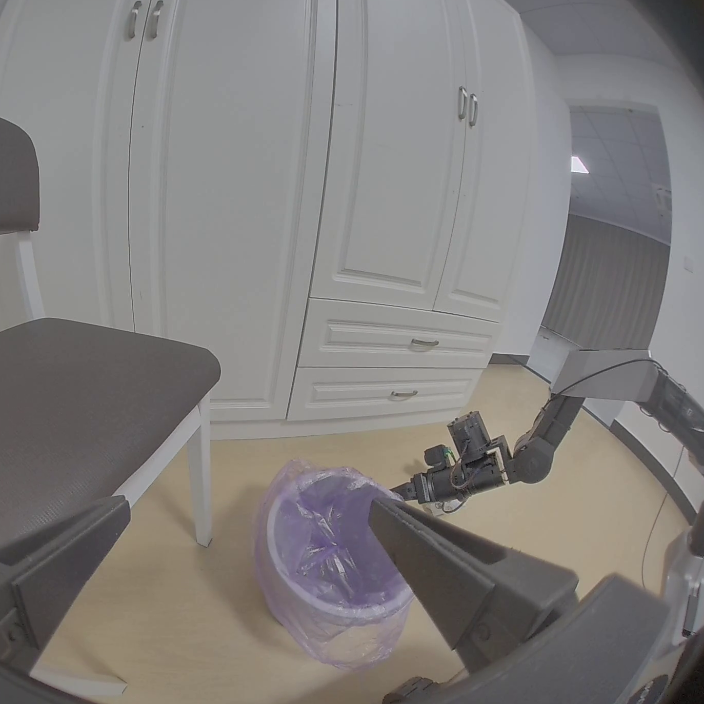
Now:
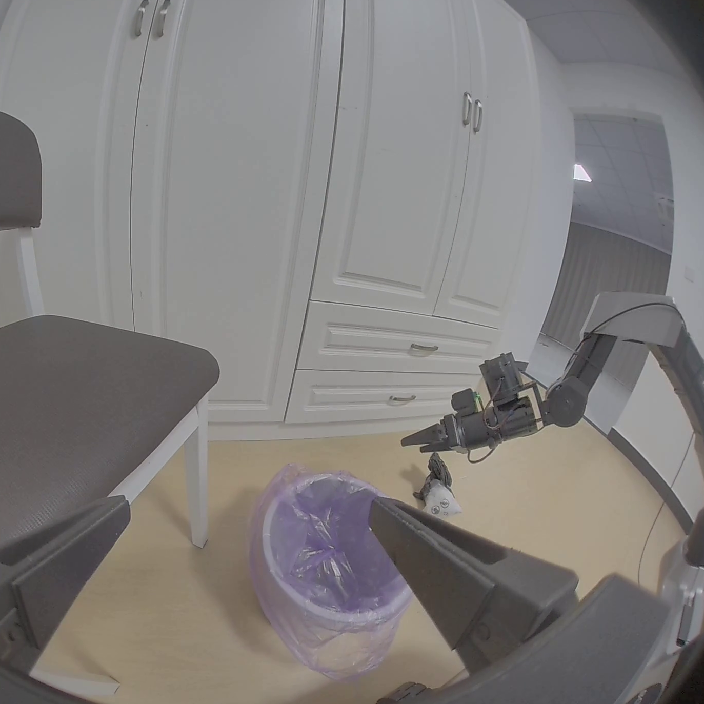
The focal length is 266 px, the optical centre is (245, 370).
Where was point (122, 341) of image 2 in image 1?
[123, 342]
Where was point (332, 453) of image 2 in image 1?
[335, 450]
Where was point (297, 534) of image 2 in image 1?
[301, 531]
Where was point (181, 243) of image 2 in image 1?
[179, 243]
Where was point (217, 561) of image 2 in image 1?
[222, 560]
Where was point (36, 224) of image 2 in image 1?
[34, 227]
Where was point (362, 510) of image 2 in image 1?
[362, 509]
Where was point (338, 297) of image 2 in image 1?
[337, 294]
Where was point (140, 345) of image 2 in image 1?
[141, 346]
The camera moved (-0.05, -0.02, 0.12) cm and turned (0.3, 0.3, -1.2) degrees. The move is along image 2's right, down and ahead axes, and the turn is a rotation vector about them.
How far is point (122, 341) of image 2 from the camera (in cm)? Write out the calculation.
Match in image 1: (123, 342)
Lens distortion: small
Without the rotation = (123, 342) rotated by (-0.3, -0.3, 1.2) degrees = (122, 341)
Disparity in x = 122 − 122 = 0 px, too small to triangulate
Depth ≈ 31.4 cm
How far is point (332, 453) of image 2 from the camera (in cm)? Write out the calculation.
Match in image 1: (335, 450)
Lens distortion: small
Without the rotation = (335, 450) rotated by (-0.3, -0.3, 1.2) degrees = (332, 453)
Disparity in x = 332 − 332 = 0 px, too small to triangulate
Depth ≈ 78.4 cm
